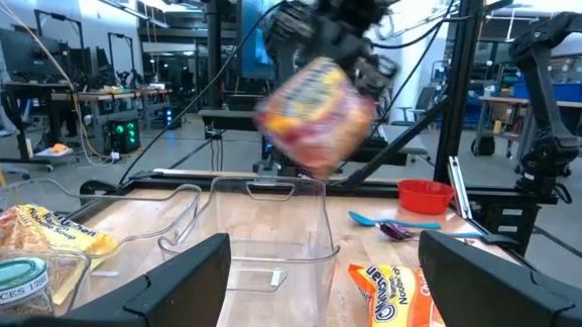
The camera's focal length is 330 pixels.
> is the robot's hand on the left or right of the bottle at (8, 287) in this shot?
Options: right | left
right
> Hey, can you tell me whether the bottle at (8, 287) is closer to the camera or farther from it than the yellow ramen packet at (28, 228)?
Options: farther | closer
closer
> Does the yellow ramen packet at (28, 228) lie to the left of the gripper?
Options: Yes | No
Yes
